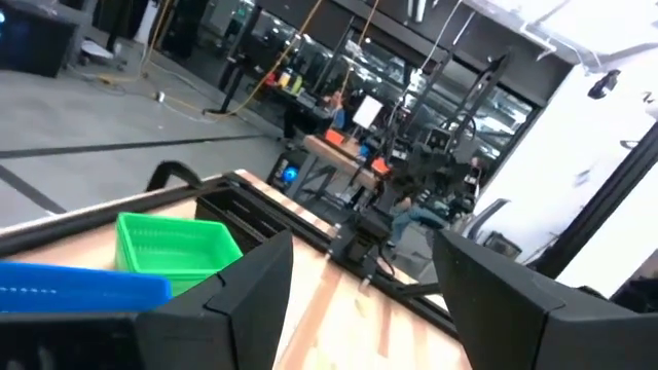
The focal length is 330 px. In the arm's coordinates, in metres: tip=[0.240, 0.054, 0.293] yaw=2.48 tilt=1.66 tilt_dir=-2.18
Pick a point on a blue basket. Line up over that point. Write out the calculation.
Blue basket: at (42, 288)
Where the gripper would land: below the picture
Gap right in the picture ≈ -0.184 m
Gap up in the picture ≈ 0.178 m
Picture right, in the arm's axes = (cos(yaw), sin(yaw)) = (cos(2.48), sin(2.48)) = (-0.789, 0.614)
Picture up, in the arm's axes = (-sin(yaw), cos(yaw)) = (-0.614, -0.789)
Move = gap right × picture right + gap up × picture up = -0.184 × (-0.789, 0.614) + 0.178 × (-0.614, -0.789) = (0.036, -0.253) m
Target = tip + move = (0.240, 0.054) + (0.036, -0.253) = (0.276, -0.199) m
Distance to move = √(0.036² + (-0.253)²) = 0.256 m
Lined up before moving (within 0.02 m)? 0.256 ≥ 0.02, so no
